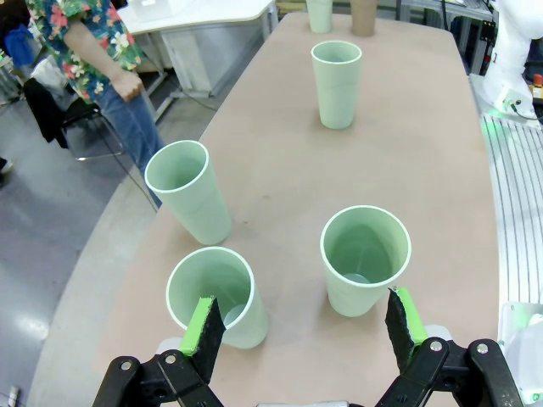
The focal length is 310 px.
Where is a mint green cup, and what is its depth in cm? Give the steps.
Pixel: (180, 174)
Edge pixels: (163, 203), (216, 186)
Size in the image = √((216 - 163)² + (203 - 186)²) = 56 px
Actual size ≈ 7.5 cm
Distance = focal length × actual size / size in the image = 310 × 7.5 / 56 = 41.5 cm
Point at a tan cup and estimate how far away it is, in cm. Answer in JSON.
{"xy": [365, 30], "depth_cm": 80.0}
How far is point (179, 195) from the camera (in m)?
0.36
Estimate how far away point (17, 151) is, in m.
2.52
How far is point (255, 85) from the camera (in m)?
0.73
